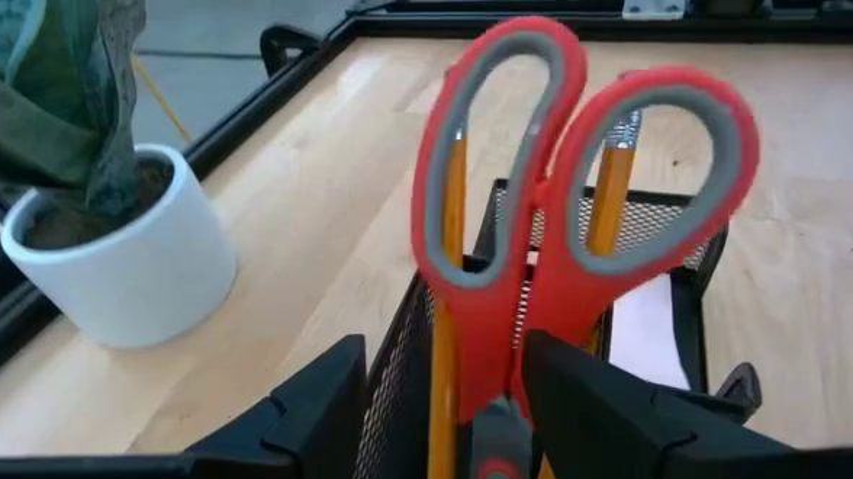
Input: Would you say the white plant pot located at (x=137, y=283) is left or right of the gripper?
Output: left
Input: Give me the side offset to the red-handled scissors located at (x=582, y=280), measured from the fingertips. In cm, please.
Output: right: 2.8 cm
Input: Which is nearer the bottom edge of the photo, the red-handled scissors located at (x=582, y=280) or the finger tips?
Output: the finger tips
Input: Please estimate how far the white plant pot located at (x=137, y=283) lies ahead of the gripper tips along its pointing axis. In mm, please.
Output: 118 mm
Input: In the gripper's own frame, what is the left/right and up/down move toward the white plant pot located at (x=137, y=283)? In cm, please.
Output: left: 14.0 cm, then down: 3.2 cm
